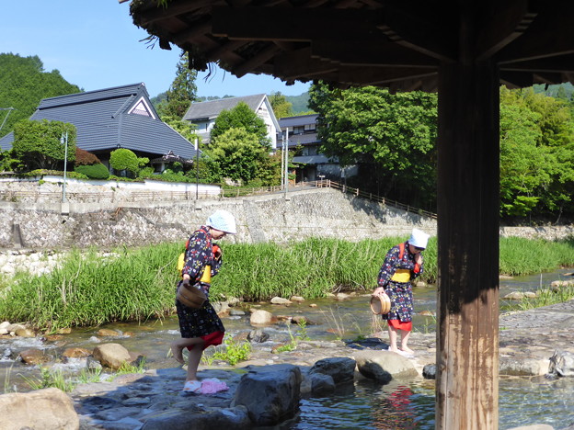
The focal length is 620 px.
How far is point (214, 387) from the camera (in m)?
5.797
